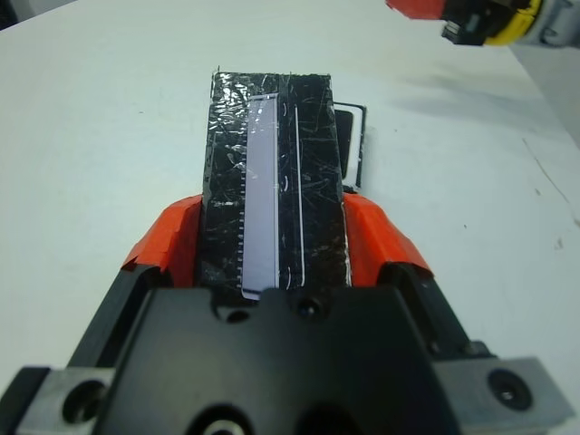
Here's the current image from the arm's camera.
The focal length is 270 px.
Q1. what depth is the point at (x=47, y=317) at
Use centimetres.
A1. That's 14.7 cm.

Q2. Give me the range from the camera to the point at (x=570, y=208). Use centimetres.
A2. 21.4 cm or so.

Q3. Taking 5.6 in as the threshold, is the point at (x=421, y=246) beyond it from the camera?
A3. yes

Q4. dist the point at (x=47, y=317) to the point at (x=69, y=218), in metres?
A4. I'd say 0.072 m.

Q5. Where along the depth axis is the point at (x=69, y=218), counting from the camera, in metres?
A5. Approximately 0.189 m.

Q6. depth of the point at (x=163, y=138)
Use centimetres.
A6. 25.3 cm, roughly.

